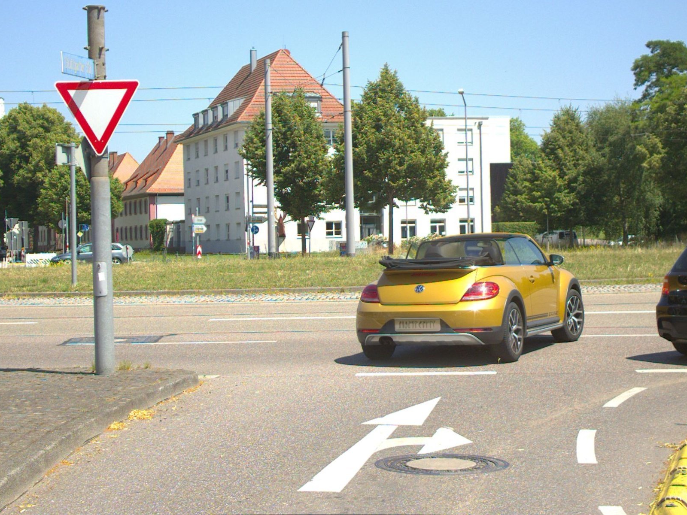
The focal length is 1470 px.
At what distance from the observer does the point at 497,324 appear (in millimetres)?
15728

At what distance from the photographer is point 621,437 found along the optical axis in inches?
419

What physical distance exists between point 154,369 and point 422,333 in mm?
2875

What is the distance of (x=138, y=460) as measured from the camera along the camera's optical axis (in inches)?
387

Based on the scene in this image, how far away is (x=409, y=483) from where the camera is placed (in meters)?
8.81

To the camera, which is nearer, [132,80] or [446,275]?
[132,80]

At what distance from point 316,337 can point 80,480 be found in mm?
10919

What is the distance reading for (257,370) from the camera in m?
16.2

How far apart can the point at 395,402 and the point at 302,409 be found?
0.86m

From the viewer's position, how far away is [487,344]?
15.7m

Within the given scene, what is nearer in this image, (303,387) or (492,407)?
(492,407)

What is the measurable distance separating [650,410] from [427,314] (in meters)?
4.02

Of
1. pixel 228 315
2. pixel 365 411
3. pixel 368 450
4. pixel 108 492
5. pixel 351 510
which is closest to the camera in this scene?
pixel 351 510

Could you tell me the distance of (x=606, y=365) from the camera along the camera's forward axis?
1585 cm

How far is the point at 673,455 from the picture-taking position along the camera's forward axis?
32.0 feet

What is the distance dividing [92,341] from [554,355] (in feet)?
21.7

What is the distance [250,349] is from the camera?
18.6m

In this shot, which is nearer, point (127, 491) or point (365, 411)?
point (127, 491)

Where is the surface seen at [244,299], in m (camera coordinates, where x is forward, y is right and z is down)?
(28.48, -1.91, 0.81)

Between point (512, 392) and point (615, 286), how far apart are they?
53.1 ft

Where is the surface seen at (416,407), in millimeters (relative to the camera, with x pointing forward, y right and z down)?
(12517, 617, 1263)

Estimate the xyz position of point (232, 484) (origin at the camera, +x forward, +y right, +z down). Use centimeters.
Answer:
(886, -67, 136)

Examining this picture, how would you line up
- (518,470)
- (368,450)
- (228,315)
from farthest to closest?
(228,315) > (368,450) > (518,470)
